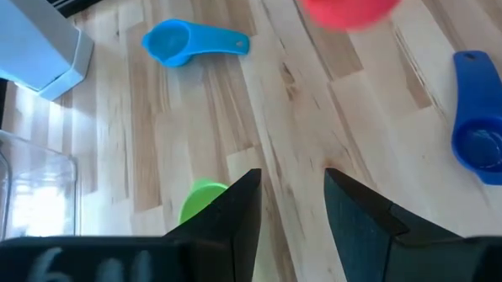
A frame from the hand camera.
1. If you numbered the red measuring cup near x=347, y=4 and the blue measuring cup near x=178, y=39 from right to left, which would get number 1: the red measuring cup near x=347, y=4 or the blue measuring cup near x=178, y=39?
The red measuring cup.
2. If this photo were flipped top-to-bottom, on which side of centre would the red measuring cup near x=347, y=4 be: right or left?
Right.
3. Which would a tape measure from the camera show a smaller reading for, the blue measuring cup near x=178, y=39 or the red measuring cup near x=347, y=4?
The red measuring cup.
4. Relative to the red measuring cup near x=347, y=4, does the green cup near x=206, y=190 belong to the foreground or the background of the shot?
The background.
